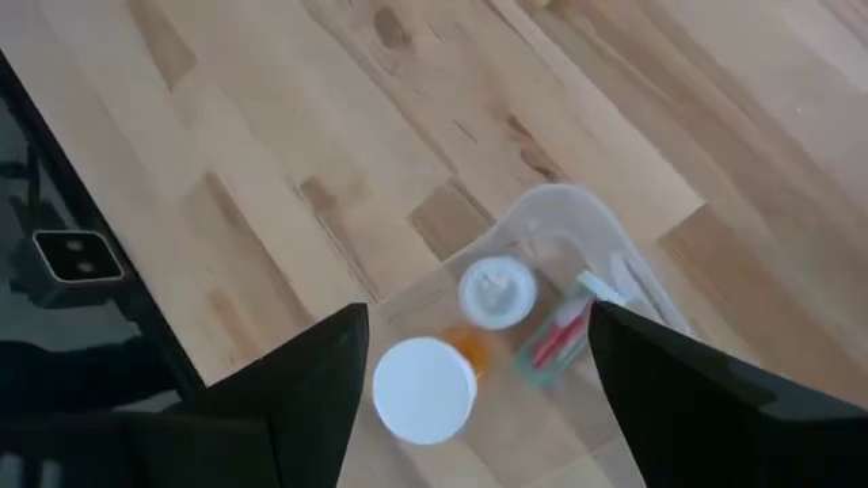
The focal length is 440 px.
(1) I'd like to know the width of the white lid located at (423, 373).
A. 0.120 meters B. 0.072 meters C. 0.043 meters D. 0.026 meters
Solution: C.
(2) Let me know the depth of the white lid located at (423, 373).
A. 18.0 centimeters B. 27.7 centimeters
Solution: A.
